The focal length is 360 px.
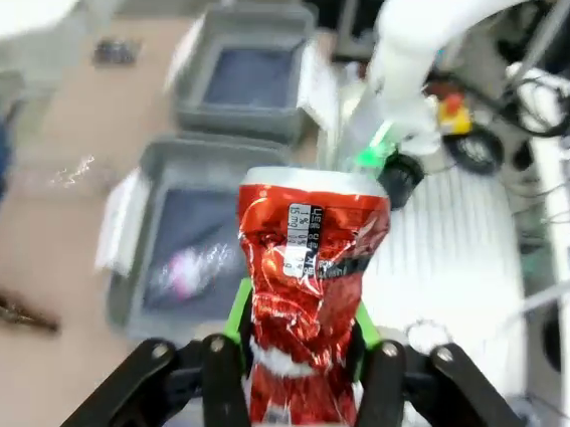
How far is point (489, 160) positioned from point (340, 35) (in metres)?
1.27

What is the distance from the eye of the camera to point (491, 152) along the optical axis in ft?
2.69

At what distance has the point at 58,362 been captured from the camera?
458 millimetres

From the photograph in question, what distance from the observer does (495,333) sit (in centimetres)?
64.3

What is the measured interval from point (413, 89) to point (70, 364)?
782 mm

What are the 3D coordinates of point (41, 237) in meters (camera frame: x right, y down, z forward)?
(-0.430, 0.042, 0.545)

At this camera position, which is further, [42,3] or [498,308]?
[42,3]

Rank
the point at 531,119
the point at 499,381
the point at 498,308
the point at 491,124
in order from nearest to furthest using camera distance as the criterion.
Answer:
the point at 499,381 < the point at 498,308 < the point at 531,119 < the point at 491,124

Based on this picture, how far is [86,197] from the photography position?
1.908 ft

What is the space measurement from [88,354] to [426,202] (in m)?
0.72

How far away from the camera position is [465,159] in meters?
0.81

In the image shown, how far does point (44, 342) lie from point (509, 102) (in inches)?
45.31

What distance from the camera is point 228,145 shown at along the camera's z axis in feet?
1.73

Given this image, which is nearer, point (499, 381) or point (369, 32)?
point (499, 381)

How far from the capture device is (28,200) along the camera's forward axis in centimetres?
57.3

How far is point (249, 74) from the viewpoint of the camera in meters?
0.70

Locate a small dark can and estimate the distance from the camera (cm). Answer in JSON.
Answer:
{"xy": [115, 50], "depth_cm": 68.8}

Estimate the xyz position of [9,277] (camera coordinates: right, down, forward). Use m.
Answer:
(-0.486, 0.114, 0.508)
